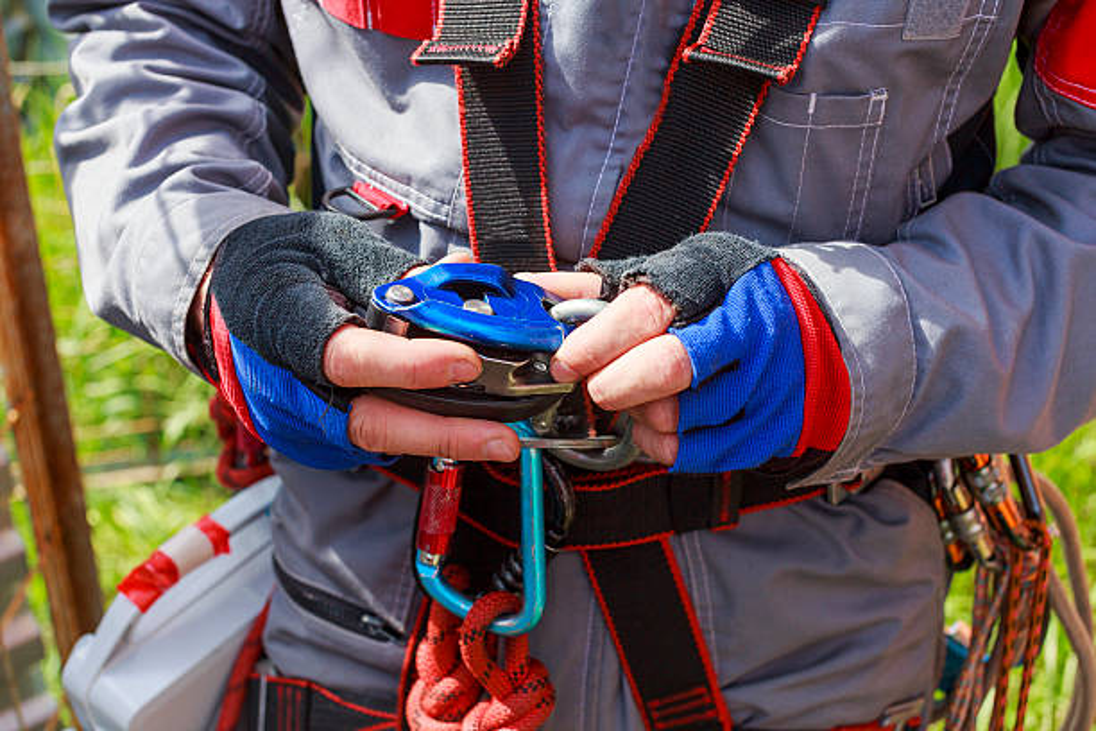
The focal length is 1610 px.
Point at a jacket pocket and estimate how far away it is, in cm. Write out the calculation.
Location: (808, 169)
Edge pixels: (751, 233), (881, 88)
Apparent span = sqrt((881 - 751)**2 + (233 - 88)**2) = 195 px
Physical span ~ 9.8 cm
Depth = focal length * physical span / apparent span = 1610 * 9.8 / 195 = 80.9 cm
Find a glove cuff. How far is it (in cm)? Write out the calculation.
Location: (817, 369)
Edge pixels: (787, 262), (831, 452)
Apparent span = sqrt((831 - 787)**2 + (452 - 262)**2) = 195 px
Physical span ~ 9.1 cm
Depth = focal length * physical span / apparent span = 1610 * 9.1 / 195 = 75.1 cm
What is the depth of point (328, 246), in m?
0.757
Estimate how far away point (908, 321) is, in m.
0.765
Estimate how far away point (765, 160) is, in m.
0.807
